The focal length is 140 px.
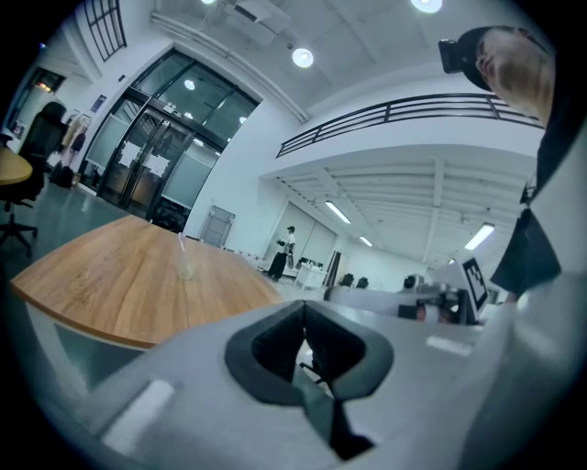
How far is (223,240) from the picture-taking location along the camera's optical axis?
3.093 meters

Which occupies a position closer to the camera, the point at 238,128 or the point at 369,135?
the point at 369,135

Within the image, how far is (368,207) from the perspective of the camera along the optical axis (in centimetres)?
304.4

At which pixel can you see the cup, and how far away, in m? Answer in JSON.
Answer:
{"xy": [186, 270], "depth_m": 0.459}

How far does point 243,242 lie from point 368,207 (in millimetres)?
3287

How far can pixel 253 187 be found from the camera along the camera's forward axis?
346.7 centimetres

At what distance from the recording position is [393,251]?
5.022 metres

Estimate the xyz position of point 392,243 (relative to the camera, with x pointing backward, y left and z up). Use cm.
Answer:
(-462.8, -357.8, -40.9)

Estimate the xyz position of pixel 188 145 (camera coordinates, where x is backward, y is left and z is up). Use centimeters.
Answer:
(-250.0, 261.4, 210.9)

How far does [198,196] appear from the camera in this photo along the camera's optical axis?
2.750m

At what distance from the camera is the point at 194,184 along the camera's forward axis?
2829 millimetres

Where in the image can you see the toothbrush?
(181, 240)

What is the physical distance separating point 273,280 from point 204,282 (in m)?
3.630

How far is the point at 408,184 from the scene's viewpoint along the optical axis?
5.692 feet

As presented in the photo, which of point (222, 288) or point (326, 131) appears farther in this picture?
point (326, 131)

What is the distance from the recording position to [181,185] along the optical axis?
8.677 feet

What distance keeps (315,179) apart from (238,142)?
218.1 cm

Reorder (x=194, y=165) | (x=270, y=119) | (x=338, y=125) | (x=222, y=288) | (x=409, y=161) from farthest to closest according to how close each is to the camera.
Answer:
(x=270, y=119) → (x=194, y=165) → (x=338, y=125) → (x=409, y=161) → (x=222, y=288)

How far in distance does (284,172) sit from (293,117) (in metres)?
2.547
